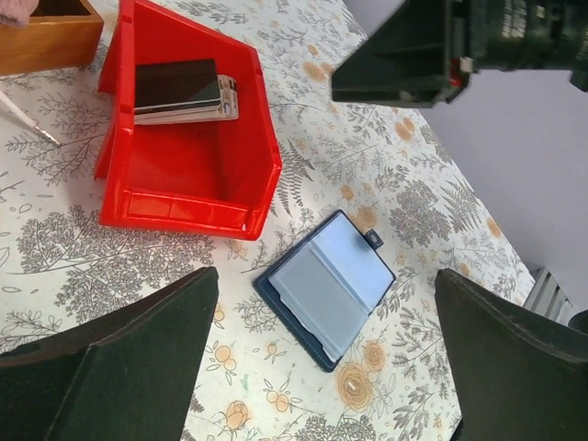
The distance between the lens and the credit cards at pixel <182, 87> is 34.9 cm.
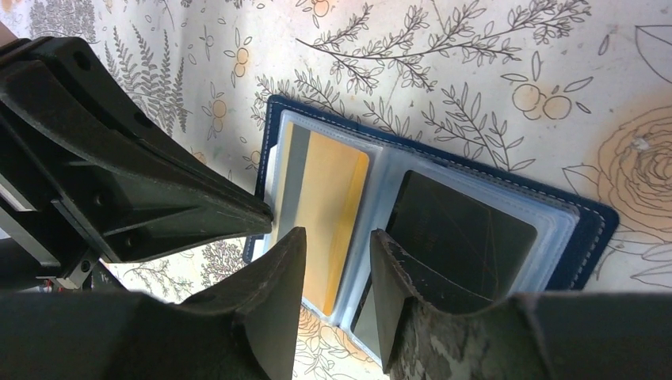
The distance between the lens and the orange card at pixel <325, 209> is 16.4 cm.
